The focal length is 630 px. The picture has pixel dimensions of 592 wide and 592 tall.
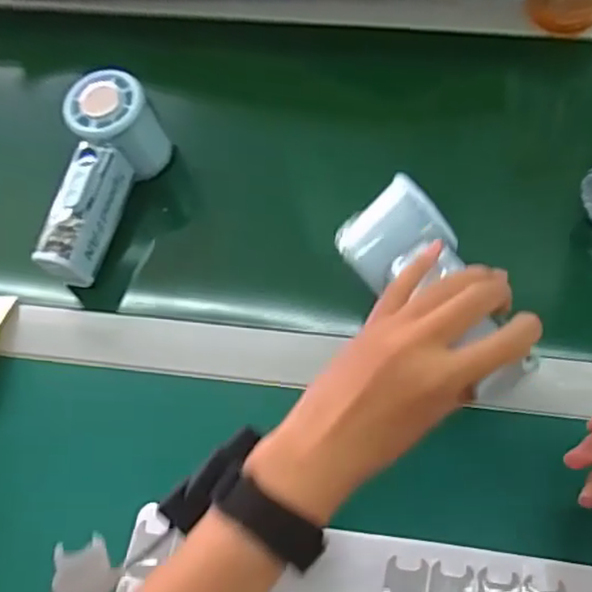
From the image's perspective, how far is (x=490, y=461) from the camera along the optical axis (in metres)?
0.411

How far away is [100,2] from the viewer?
732mm

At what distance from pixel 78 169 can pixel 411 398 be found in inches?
12.69

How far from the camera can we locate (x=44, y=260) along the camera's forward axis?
49.0cm

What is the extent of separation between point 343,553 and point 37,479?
0.770 ft

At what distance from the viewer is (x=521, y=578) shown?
0.323 m

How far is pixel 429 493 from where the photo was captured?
1.380ft

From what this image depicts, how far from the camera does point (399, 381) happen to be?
311 millimetres

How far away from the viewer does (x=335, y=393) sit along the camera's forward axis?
0.327m

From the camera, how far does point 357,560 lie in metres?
0.353

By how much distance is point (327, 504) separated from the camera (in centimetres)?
31.8

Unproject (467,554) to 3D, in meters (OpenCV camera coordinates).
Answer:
(0.099, 0.150, 0.335)

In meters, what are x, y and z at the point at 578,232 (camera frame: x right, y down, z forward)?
(0.224, -0.048, 0.480)

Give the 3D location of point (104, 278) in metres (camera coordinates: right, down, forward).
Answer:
(-0.144, -0.007, 0.548)
